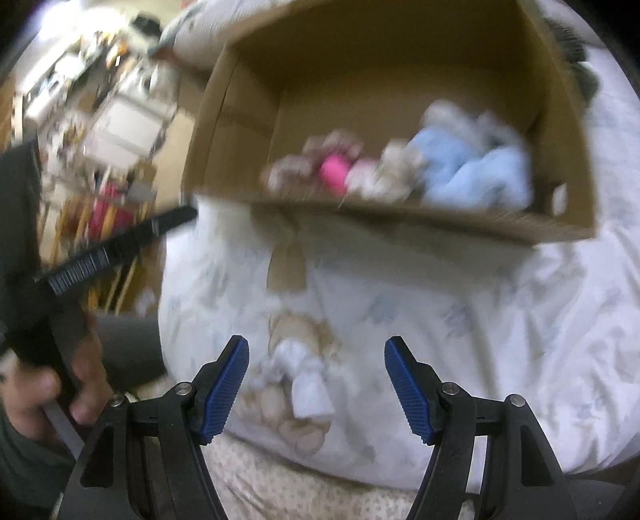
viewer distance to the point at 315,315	20.4 cm
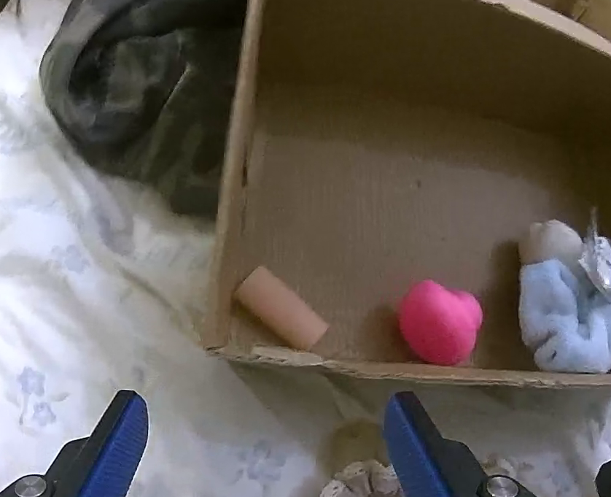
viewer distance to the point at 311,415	21.9 cm
